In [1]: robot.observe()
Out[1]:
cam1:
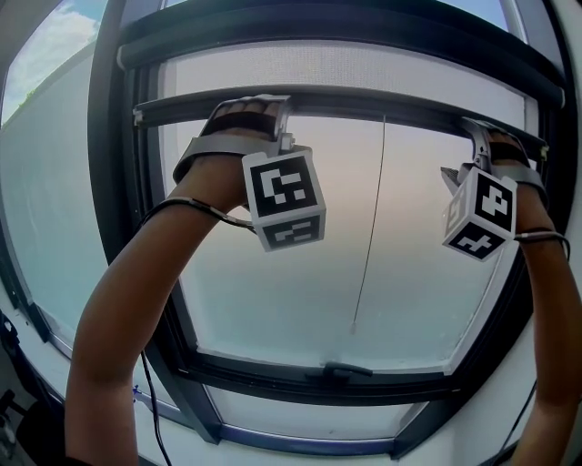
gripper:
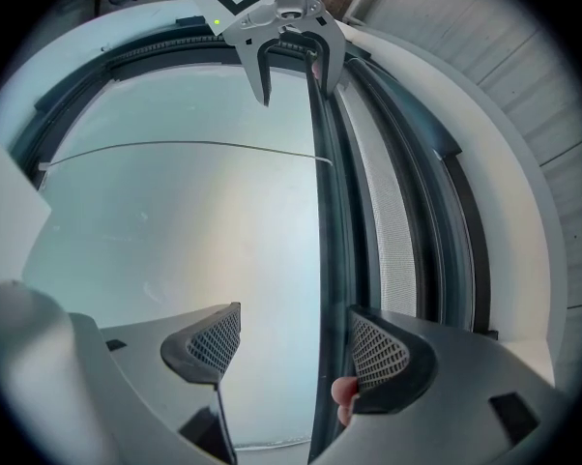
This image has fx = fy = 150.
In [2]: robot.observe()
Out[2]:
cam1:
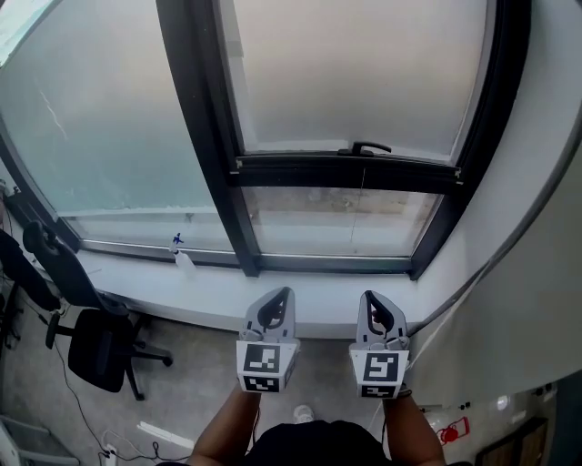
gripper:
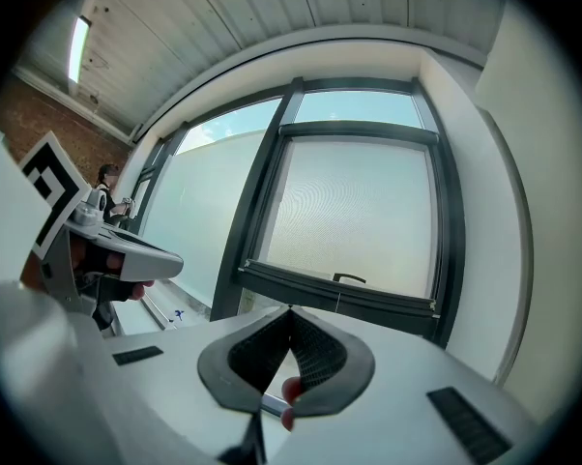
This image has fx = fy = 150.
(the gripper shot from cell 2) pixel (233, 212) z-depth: 81.0 centimetres.
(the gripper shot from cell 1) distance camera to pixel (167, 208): 17.5 centimetres.
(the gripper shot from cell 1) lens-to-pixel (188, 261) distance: 17.2 centimetres.
